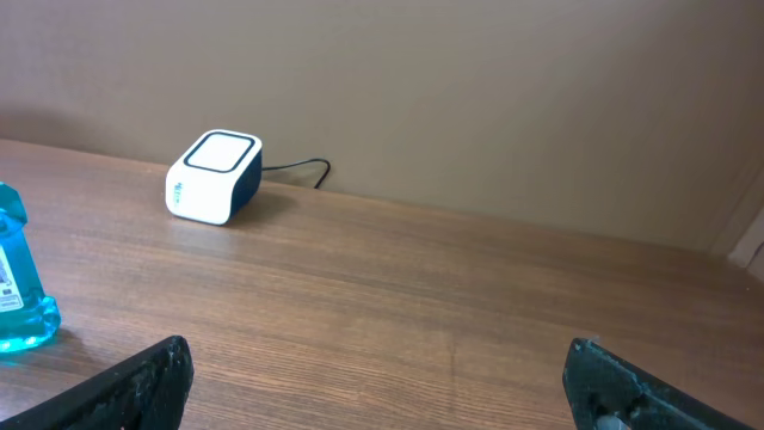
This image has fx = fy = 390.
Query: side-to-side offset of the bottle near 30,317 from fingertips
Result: left: 260 mm
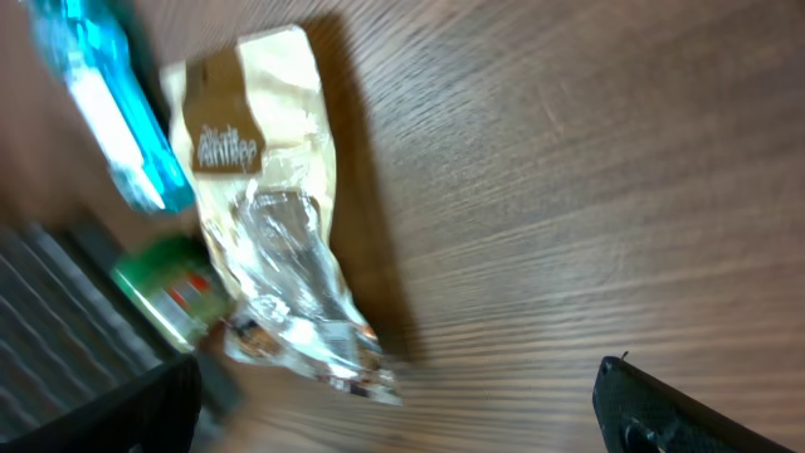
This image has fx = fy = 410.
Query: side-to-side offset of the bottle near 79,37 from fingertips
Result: left: 193 mm
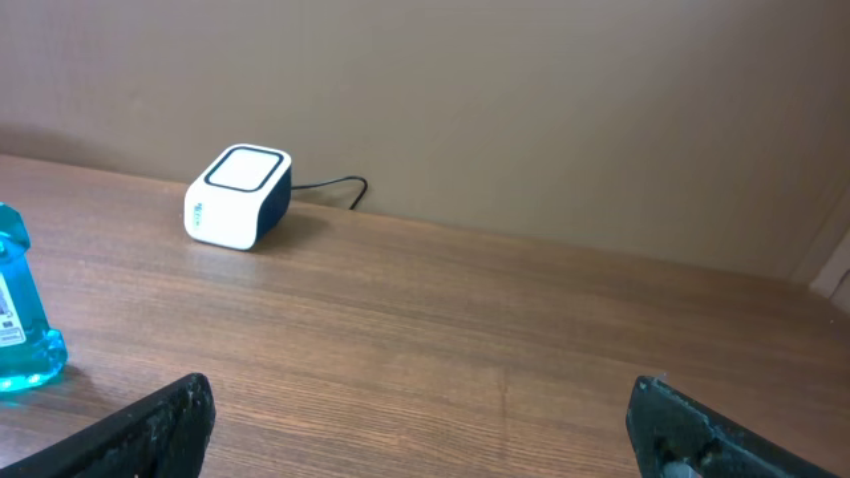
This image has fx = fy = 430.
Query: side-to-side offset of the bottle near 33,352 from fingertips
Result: left: 260 mm
